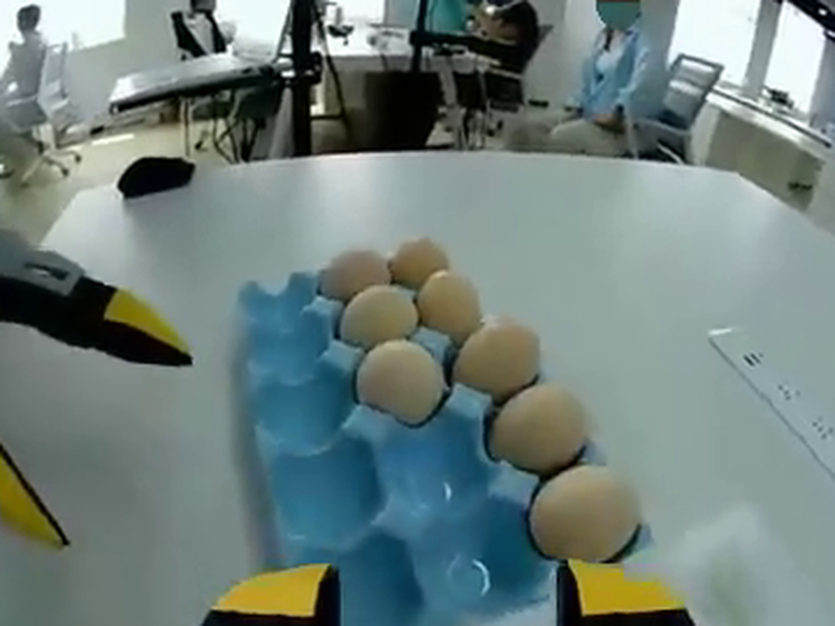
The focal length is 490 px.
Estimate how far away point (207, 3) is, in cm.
248.9
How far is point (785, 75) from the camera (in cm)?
461.7
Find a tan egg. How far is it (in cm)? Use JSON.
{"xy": [497, 362], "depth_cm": 23.6}
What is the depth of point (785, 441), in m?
0.273
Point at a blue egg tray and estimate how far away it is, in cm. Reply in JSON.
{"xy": [409, 508], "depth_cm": 17.9}
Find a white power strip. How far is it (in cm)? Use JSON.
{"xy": [759, 367], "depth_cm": 33.7}
